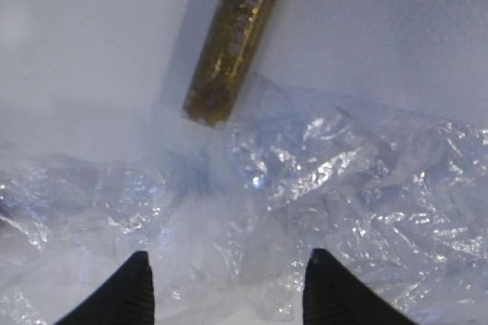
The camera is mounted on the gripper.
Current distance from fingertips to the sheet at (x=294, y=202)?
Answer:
3.5 cm
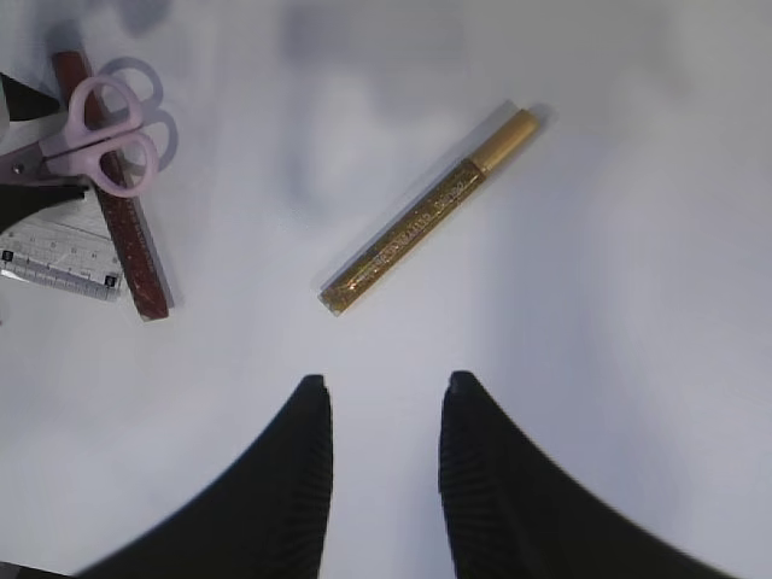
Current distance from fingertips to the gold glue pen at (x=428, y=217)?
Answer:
16.2 cm
